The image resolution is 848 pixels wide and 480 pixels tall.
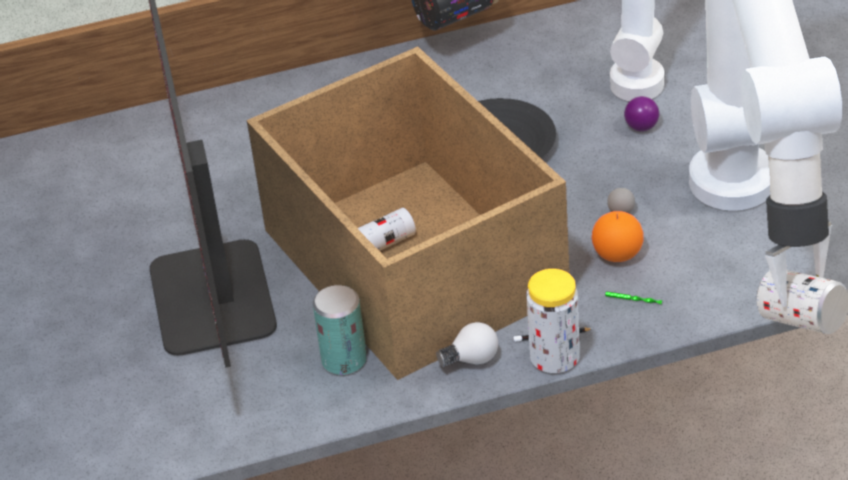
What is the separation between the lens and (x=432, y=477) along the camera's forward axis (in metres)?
3.951

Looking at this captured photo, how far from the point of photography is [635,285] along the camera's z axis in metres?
3.005

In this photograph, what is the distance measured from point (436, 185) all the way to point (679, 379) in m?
1.085

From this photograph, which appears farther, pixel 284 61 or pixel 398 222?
pixel 284 61

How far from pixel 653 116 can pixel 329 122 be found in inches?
20.94

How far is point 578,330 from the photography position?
2.859 metres

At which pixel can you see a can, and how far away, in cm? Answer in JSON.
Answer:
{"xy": [804, 302], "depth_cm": 278.5}

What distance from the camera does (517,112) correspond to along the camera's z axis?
10.858 feet

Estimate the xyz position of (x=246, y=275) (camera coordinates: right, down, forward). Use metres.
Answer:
(-0.269, 0.054, 3.070)

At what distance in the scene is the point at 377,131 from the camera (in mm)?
3155

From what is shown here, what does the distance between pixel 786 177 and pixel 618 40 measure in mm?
604

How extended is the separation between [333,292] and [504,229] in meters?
0.258

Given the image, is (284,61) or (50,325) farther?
(284,61)

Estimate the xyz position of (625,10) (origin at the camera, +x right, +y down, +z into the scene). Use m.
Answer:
(0.322, -0.367, 3.236)

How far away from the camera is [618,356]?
2898mm

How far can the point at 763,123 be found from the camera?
8.798 ft

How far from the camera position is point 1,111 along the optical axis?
131.88 inches

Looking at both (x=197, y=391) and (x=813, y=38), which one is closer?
(x=197, y=391)
